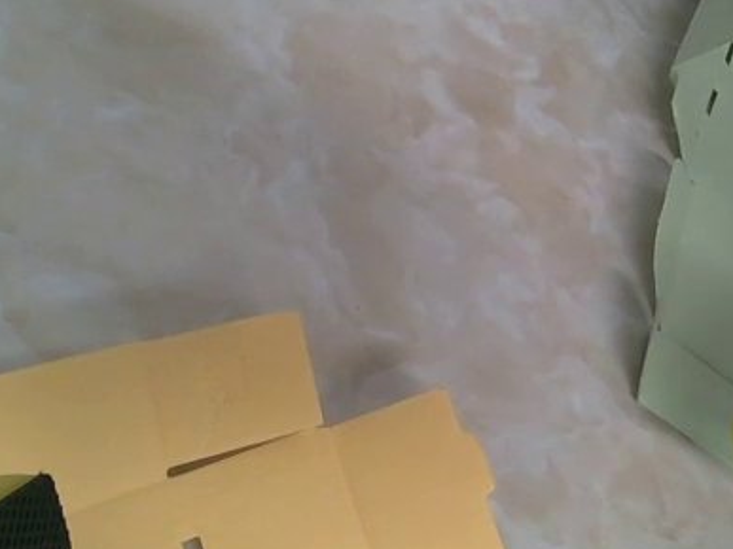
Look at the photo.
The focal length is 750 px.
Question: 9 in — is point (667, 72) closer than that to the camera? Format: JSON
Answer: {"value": false}

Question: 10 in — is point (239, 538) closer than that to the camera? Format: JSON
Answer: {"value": true}

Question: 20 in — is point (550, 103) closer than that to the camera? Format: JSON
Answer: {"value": true}

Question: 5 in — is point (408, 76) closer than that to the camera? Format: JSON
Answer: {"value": false}

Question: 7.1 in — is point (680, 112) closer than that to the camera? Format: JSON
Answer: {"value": false}

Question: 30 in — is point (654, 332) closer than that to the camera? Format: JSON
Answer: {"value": true}

